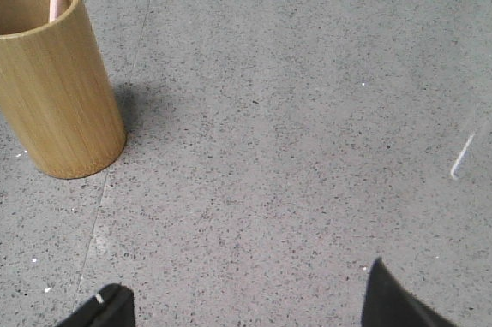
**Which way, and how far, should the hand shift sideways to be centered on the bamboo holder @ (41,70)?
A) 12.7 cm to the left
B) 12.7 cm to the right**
A

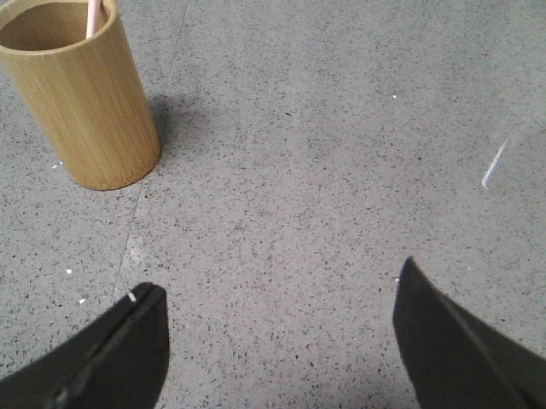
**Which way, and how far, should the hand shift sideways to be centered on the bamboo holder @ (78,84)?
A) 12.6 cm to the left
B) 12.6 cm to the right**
A

